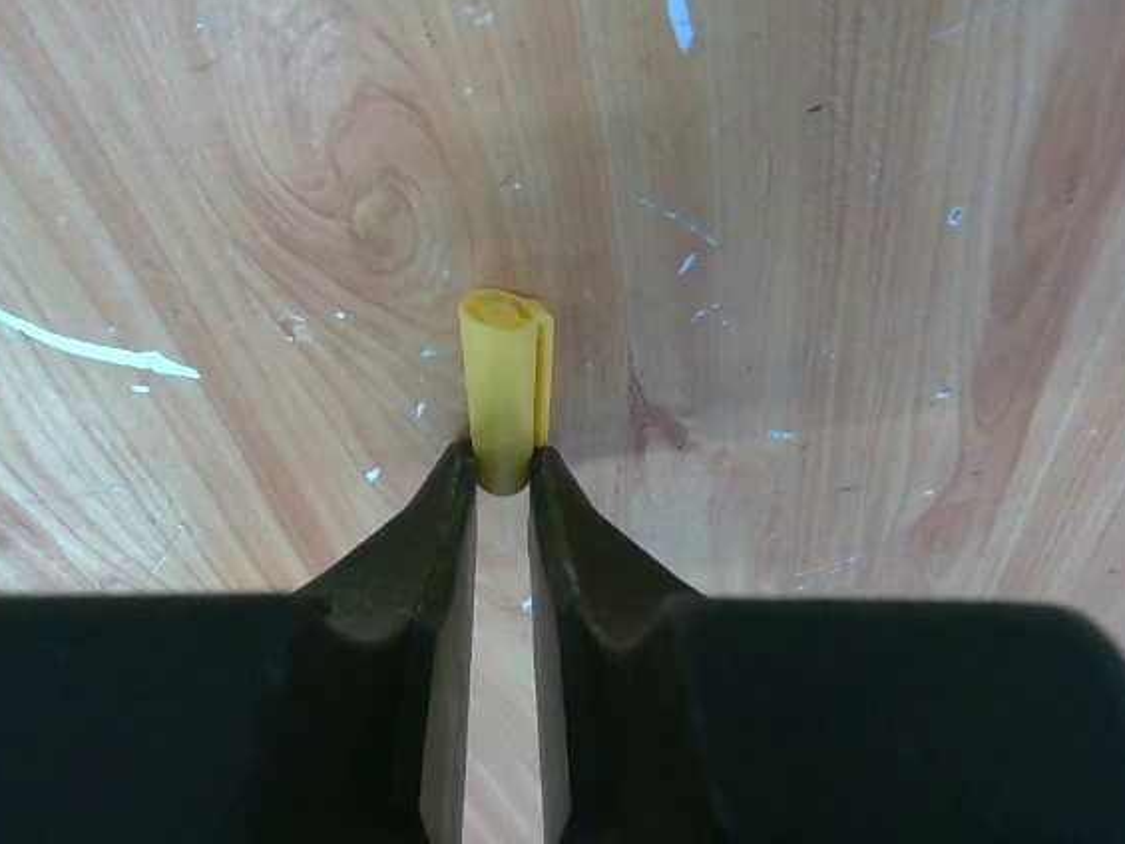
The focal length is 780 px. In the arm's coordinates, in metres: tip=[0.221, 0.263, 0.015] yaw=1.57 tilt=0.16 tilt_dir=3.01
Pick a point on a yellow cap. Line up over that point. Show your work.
Yellow cap: pixel (508, 331)
Going straight down, the gripper lands at: (476, 462)
Gap right in the picture ≈ 0.006 m
Gap up in the picture ≈ 0.038 m
Picture right, in the arm's axes = (cos(yaw), sin(yaw)) = (cos(1.57), sin(1.57)) = (0.001, 1.000)
Picture up, in the arm's axes = (-sin(yaw), cos(yaw)) = (-1.000, 0.001)
Move = gap right * picture right + gap up * picture up = 0.006 * (0.001, 1.000) + 0.038 * (-1.000, 0.001) = (-0.038, 0.006) m
New position = tip + move = (0.221, 0.263) + (-0.038, 0.006) = (0.183, 0.269) m
Length of the move = sqrt((-0.038)^2 + 0.006^2) = 0.038 m
Lined up before the move (within 0.02 m)? 0.038 >= 0.02, so no
